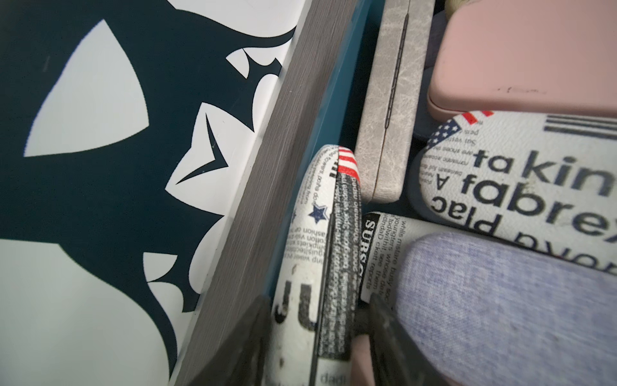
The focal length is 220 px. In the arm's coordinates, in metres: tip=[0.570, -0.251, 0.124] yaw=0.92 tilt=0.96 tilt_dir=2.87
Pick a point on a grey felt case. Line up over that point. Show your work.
Grey felt case: pixel (386, 127)
Where the gripper would land: (314, 307)
Gap right in the picture: about 0.038 m
Gap up in the picture: about 0.093 m
Picture right, in the arm's axes = (cos(yaw), sin(yaw)) = (cos(0.92), sin(0.92)) = (0.606, 0.796)
Picture up, in the arm's axes = (-sin(yaw), cos(yaw)) = (-0.796, 0.606)
Move = gap right * picture right + gap up * picture up = 0.038 * (0.606, 0.796) + 0.093 * (-0.796, 0.606) = (-0.051, 0.087) m
New position = tip + move = (0.570, -0.251) + (-0.051, 0.087) = (0.519, -0.164) m
Length of the move = sqrt((-0.051)^2 + 0.087^2) = 0.101 m
Already lined up (within 0.02 m)? 0.101 >= 0.02, so no
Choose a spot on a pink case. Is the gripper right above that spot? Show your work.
Pink case: pixel (528, 55)
Where the gripper would land: (314, 307)
Gap right in the picture: about 0.111 m
Gap up in the picture: about 0.110 m
Picture right, in the arm's axes = (cos(yaw), sin(yaw)) = (cos(0.92), sin(0.92)) = (0.606, 0.796)
Picture up, in the arm's axes = (-sin(yaw), cos(yaw)) = (-0.796, 0.606)
Move = gap right * picture right + gap up * picture up = 0.111 * (0.606, 0.796) + 0.110 * (-0.796, 0.606) = (-0.020, 0.155) m
New position = tip + move = (0.570, -0.251) + (-0.020, 0.155) = (0.550, -0.096) m
Length of the move = sqrt((-0.020)^2 + 0.155^2) = 0.156 m
Lined up (within 0.02 m)? 0.156 >= 0.02, so no
